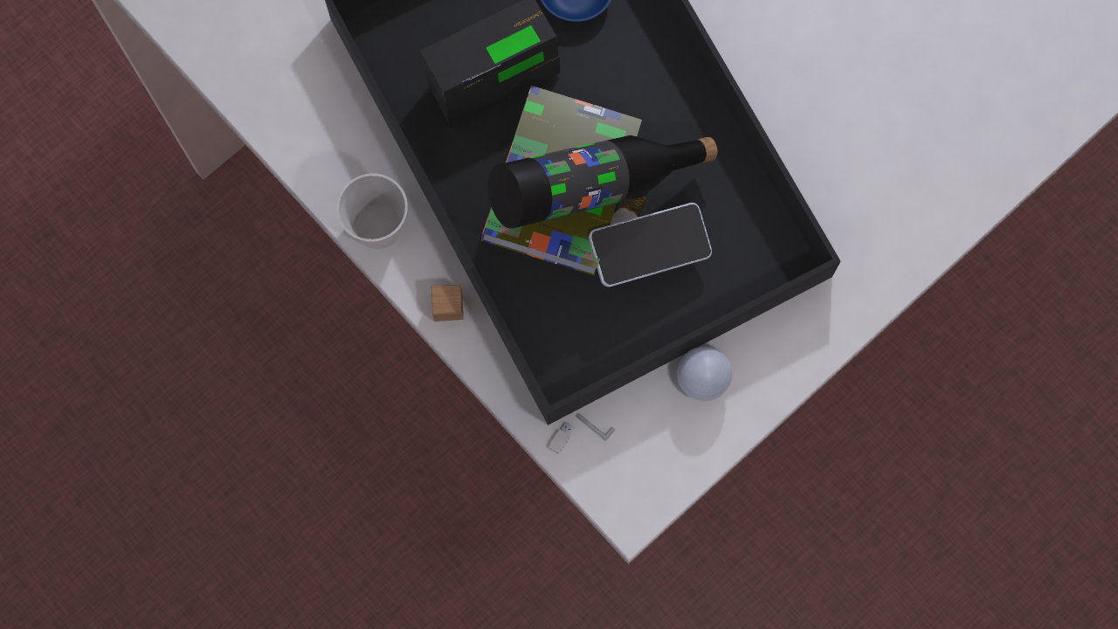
Measure how far the USB stick located at (561, 438) and the phone located at (650, 244) are from each other.

0.8 feet

Tell me the distance from the viewpoint to the hex key located at (595, 428).

7.5 feet

How far from the camera would you say the phone located at (650, 244) is?

7.5 feet

depth of the cube located at (447, 302)

7.5 feet

I'd like the distance from the camera to the USB stick located at (561, 438).

7.5 feet

